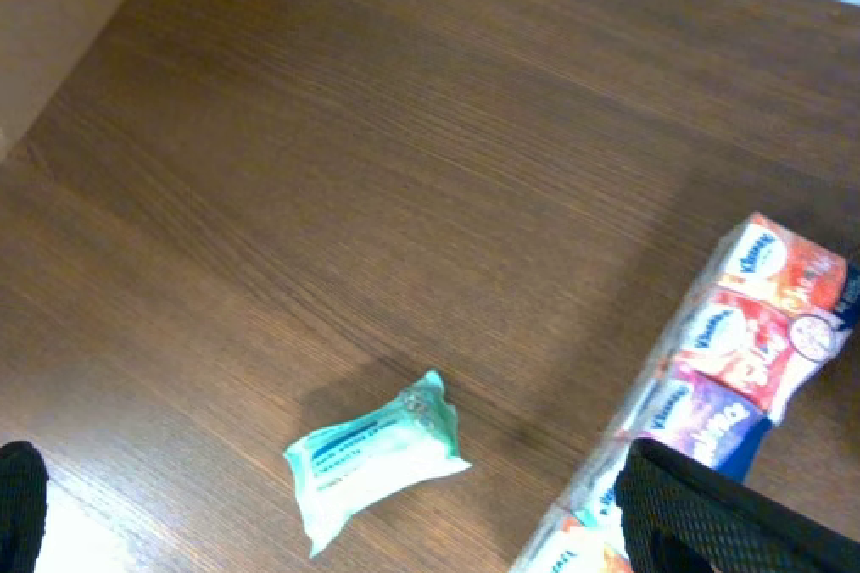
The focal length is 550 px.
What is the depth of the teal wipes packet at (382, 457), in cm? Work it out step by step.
True size ≈ 11.3 cm
Edge pixels: (297, 502), (455, 420)
Apparent size = sqrt((455 - 297)^2 + (502 - 420)^2) = 178 px
Distance = focal length * true size / apparent size = 550 * 11.3 / 178 = 34.9 cm
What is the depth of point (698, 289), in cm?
35.1
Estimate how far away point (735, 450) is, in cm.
28.9
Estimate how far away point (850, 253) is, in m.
0.365
